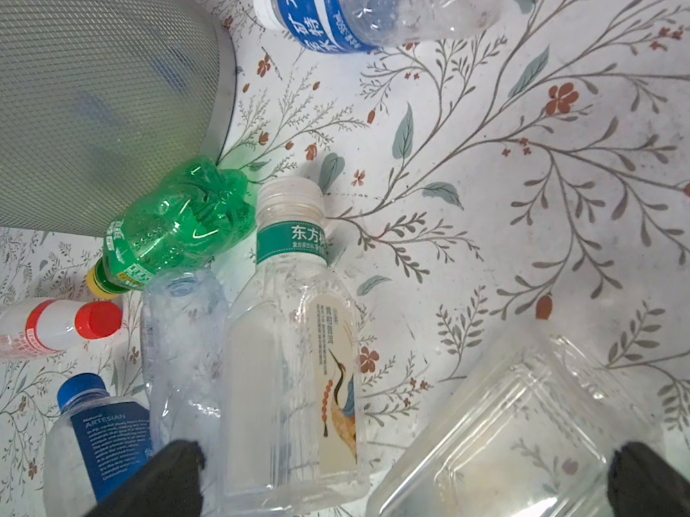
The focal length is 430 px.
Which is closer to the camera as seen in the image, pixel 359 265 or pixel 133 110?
pixel 359 265

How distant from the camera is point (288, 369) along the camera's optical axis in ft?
0.708

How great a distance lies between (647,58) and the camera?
0.169m

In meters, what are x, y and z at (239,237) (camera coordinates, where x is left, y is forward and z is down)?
(0.073, 0.325, -0.016)

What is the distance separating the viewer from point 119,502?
83 millimetres

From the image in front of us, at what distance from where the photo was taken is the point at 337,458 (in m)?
0.206

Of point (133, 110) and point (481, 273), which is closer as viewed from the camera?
point (481, 273)

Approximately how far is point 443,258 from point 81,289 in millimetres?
428

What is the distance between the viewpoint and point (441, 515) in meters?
0.146

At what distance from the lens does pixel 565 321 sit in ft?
0.593

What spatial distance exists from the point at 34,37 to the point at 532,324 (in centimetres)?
31.1

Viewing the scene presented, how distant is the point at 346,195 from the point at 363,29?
0.092 meters

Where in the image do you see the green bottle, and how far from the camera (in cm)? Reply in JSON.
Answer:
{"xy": [171, 231], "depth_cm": 31.0}

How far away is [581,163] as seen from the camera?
7.22 inches

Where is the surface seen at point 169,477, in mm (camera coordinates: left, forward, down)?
(33, 93, 39)

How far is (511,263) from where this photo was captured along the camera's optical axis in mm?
200

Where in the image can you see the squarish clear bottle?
[491,487]

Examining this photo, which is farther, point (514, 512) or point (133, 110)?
point (133, 110)

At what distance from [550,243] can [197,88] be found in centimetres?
28.4
